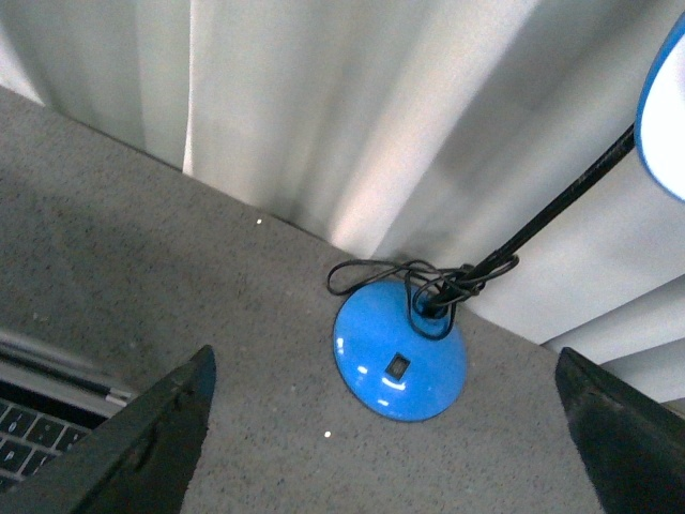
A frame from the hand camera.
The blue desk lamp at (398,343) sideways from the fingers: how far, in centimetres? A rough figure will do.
4 cm to the right
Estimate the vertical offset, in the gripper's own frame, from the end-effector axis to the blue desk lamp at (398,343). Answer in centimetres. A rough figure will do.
19 cm down
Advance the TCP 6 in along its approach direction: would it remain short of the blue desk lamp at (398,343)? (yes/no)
Yes
